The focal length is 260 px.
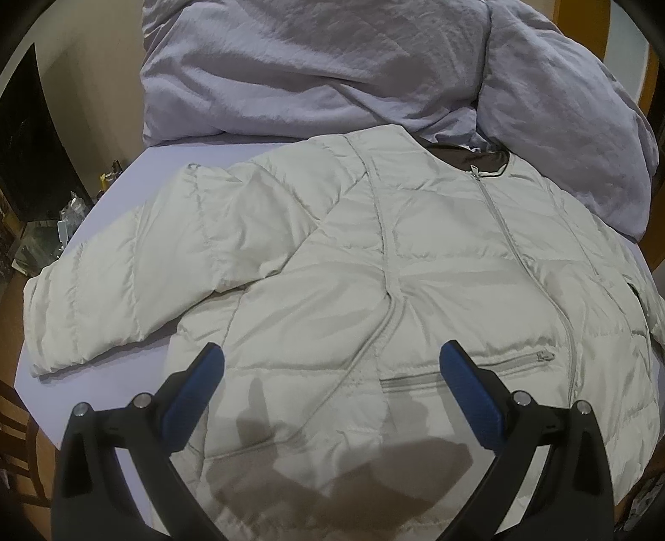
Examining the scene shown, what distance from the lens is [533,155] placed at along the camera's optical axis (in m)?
0.304

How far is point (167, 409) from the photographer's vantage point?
0.060 meters

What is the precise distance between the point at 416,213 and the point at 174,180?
0.253 meters

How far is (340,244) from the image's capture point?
207 millimetres

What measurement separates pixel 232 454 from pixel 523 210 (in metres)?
0.380

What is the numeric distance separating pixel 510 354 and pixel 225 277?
0.639ft

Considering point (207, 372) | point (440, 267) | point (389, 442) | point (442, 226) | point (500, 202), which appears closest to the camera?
point (207, 372)

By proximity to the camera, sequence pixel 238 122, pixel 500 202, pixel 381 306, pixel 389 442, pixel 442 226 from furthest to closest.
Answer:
pixel 238 122 > pixel 500 202 > pixel 442 226 > pixel 381 306 > pixel 389 442

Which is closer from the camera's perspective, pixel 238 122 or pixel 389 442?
pixel 389 442

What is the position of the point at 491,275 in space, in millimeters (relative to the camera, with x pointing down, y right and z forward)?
(3, 122, 173)

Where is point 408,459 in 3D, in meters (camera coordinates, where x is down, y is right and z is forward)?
(0.097, 0.039, 0.103)

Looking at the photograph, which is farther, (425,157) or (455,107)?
(455,107)

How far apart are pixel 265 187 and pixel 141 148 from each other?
67.5cm

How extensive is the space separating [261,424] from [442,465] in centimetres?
10.0

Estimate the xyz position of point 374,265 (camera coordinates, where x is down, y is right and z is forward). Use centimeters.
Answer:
(-0.4, 3.2, 19.3)

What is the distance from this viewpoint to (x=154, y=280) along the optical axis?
0.174 meters

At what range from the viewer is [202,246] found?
178 mm

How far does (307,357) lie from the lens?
14.3 cm

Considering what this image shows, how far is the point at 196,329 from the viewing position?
157 mm

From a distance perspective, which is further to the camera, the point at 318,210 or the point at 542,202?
the point at 542,202

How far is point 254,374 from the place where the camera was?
137 millimetres

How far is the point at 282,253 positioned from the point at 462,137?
35.9cm

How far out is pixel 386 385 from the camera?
13.3 centimetres
